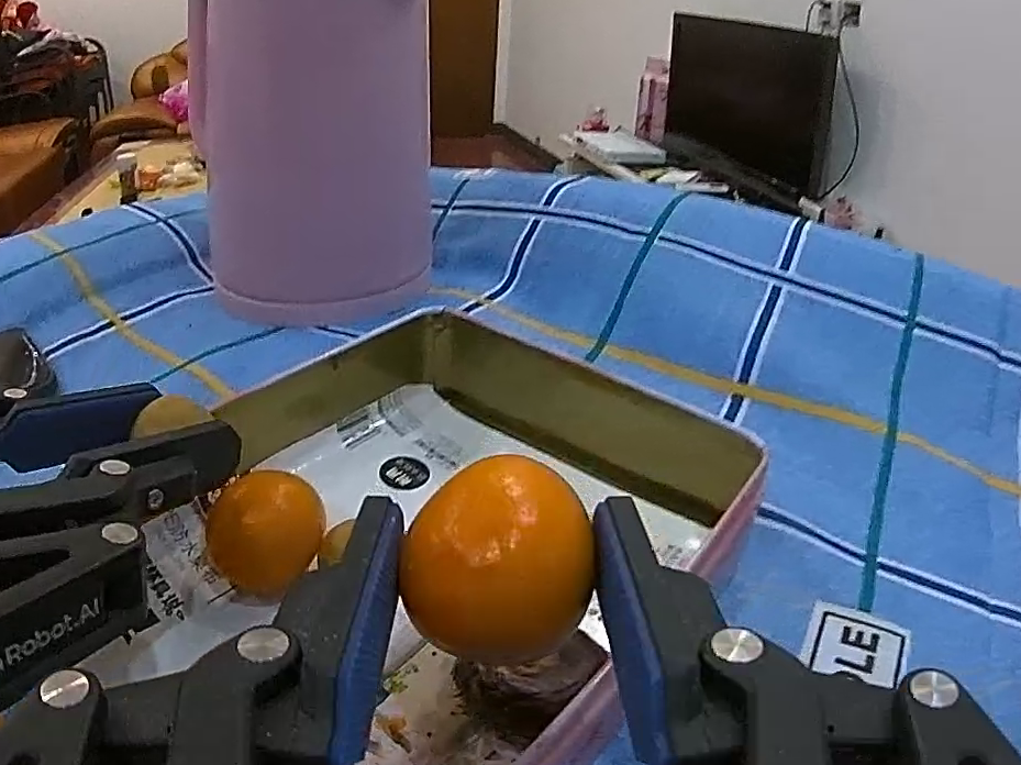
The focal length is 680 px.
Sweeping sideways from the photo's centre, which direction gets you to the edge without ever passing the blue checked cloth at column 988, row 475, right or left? left
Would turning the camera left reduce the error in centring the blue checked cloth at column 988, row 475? no
